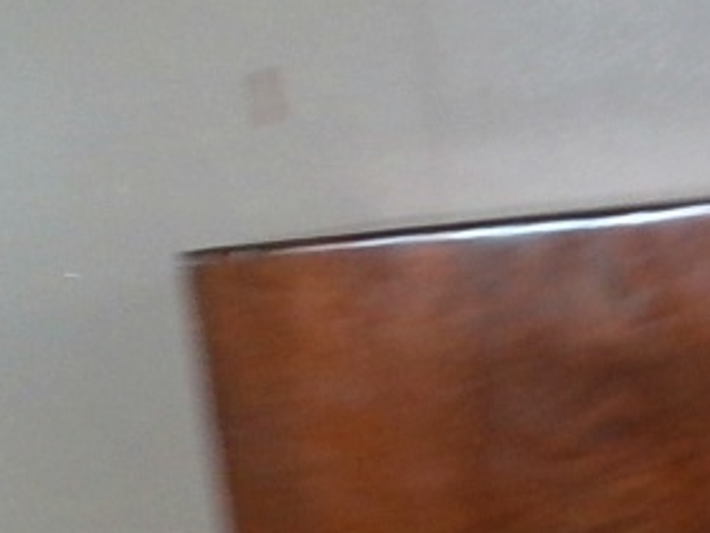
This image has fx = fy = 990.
- How much further from the camera does point column 414, row 156 appear to be than point column 285, row 402 (cm)? Round it. Answer in a sentence.
- It's 19 cm deeper.
- Can you measure point column 49, row 118 to point column 112, row 290 (cm)? Round it. Tell me briefly.
- approx 11 cm
- Pick the farther one: point column 310, row 315 or point column 49, row 118. Answer in a sentence.
- I'd go with point column 49, row 118.
- In this picture, how far from the camera is point column 112, row 290 (cm)? Round it. Answer in a sentence.
- Point column 112, row 290 sits about 62 cm away.
- Tell me the distance from the viewpoint to point column 318, row 288. (Unit: cm) Round it. Answer in a sentence.
- It's roughly 35 cm from the lens.
- Point column 79, row 176 — depth (cm)? Round it. Tell me briefly.
- Around 62 cm.
- Give an estimate of the distance between point column 318, row 288 and point column 414, row 156. (Unit: cm) Round it. Tell me briefly.
- Close to 21 cm.
